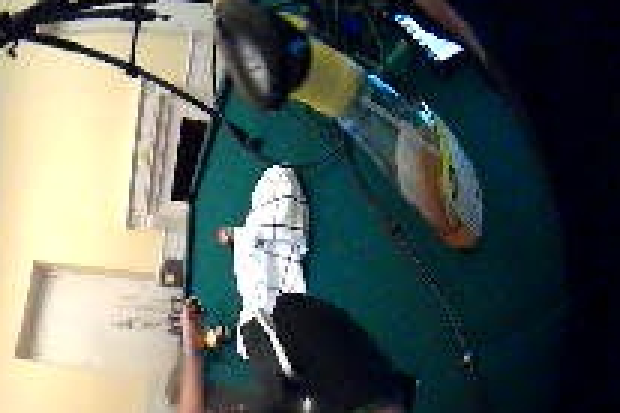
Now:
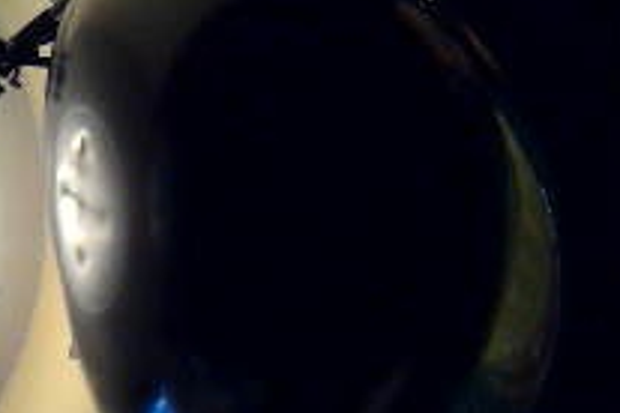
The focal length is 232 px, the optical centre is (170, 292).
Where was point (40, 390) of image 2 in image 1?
out of view
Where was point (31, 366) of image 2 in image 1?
out of view
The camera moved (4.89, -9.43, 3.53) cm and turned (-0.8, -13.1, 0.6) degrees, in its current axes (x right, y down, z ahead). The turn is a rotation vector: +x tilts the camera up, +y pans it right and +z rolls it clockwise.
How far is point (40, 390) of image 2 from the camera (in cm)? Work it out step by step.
Same point in image 1: out of view, so can't triangulate
Depth ≈ 273.1 cm
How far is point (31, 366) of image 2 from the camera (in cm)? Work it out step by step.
Same point in image 1: out of view, so can't triangulate
Depth ≈ 295.8 cm
